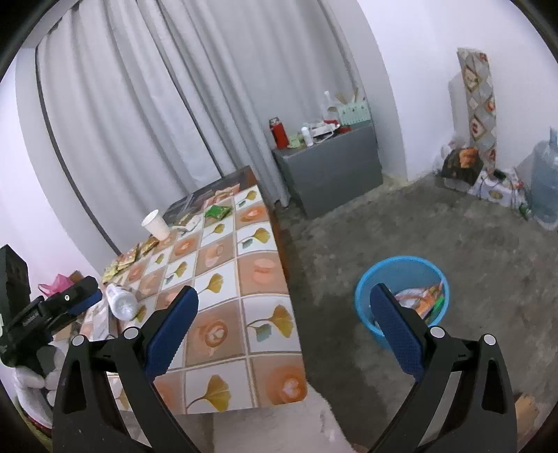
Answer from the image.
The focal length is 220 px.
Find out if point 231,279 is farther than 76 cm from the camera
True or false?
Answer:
false
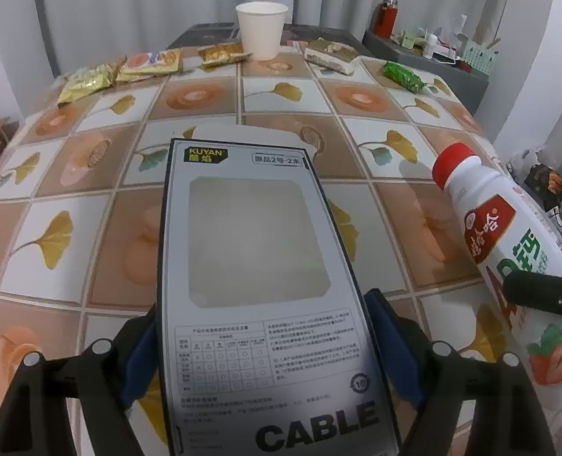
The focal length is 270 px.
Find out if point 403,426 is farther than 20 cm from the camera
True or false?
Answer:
false
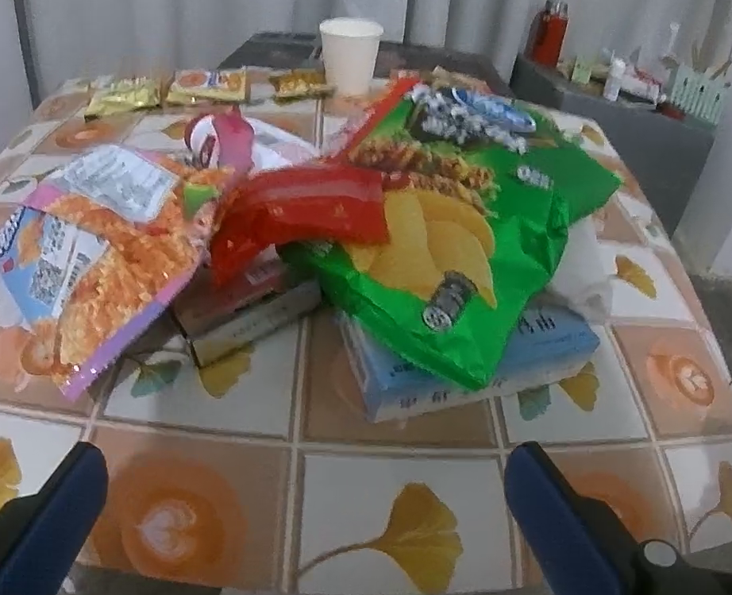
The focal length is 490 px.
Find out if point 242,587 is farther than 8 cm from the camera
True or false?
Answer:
true
